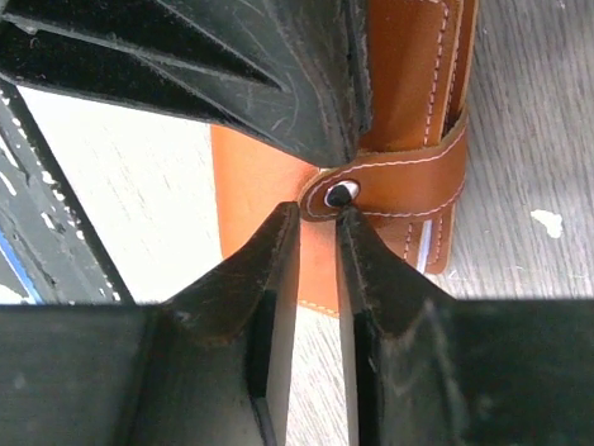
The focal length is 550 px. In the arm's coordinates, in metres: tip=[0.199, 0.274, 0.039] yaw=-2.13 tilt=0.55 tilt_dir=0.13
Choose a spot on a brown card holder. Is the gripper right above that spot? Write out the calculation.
Brown card holder: at (405, 170)
Spot straight below the gripper: (315, 215)
Gap right in the image ≈ 0.024 m
Gap up in the image ≈ 0.018 m
Image right, in the arm's axes = (cos(yaw), sin(yaw)) = (cos(-2.13), sin(-2.13)) = (-0.531, -0.848)
Image up, in the arm's axes = (-sin(yaw), cos(yaw)) = (0.848, -0.531)
Move = gap right × image right + gap up × image up = 0.024 × (-0.531, -0.848) + 0.018 × (0.848, -0.531) = (0.003, -0.030) m
Target = tip + move = (0.199, 0.274) + (0.003, -0.030) = (0.202, 0.244) m
Distance to move = √(0.003² + (-0.030)²) = 0.030 m
Lined up (within 0.02 m)? 0.030 ≥ 0.02, so no
